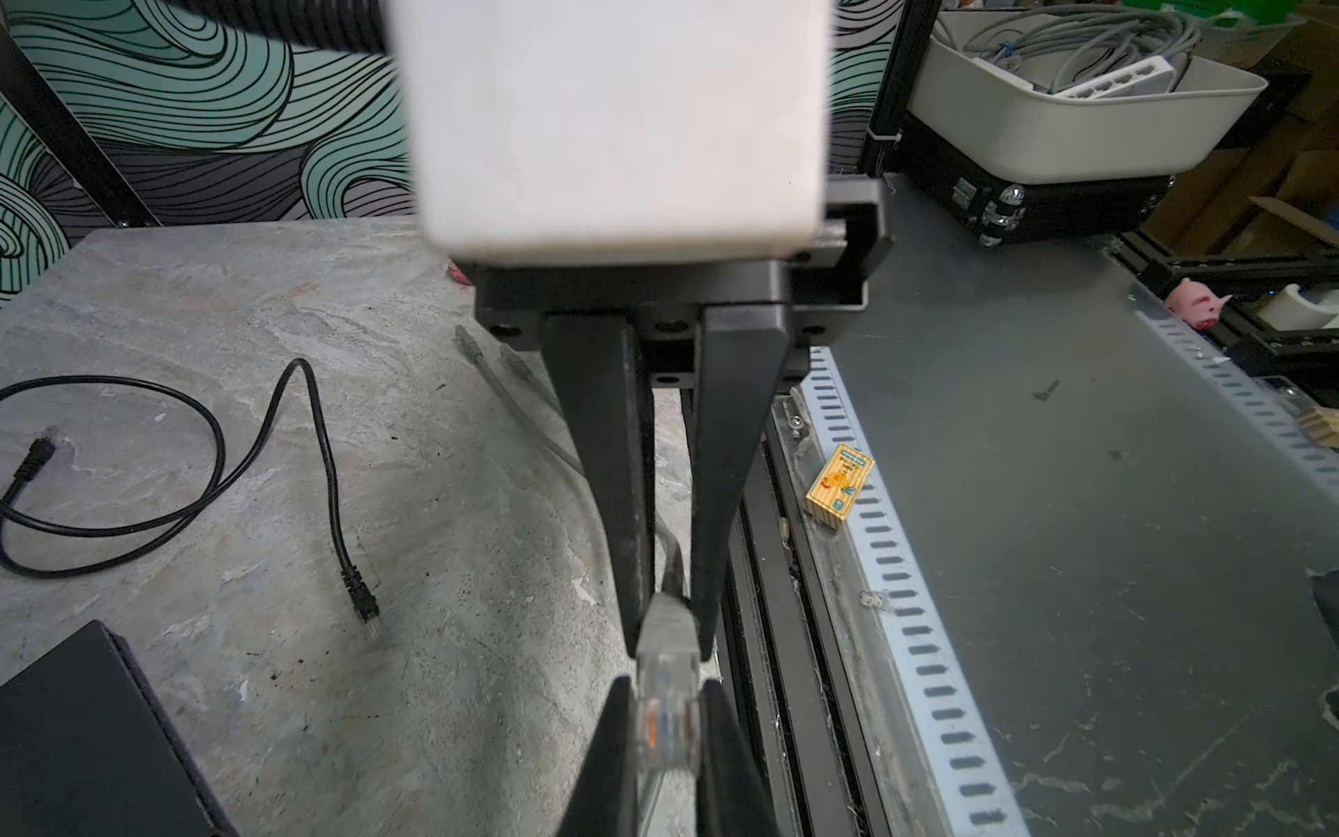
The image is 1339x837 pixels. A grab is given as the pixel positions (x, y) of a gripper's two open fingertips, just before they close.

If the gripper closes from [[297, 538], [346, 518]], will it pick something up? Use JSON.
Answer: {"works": false, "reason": "finger_hits_object"}

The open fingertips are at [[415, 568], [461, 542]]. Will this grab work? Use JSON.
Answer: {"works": false, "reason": "misses"}

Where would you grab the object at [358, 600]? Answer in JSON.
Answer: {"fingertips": [[330, 578], [380, 555]]}

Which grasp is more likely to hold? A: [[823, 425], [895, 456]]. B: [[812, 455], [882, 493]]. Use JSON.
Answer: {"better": "B", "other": "misses"}

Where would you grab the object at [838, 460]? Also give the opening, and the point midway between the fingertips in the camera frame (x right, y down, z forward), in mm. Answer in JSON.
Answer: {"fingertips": [[805, 472], [869, 508]], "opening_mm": 51, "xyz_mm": [133, 42, 353]}

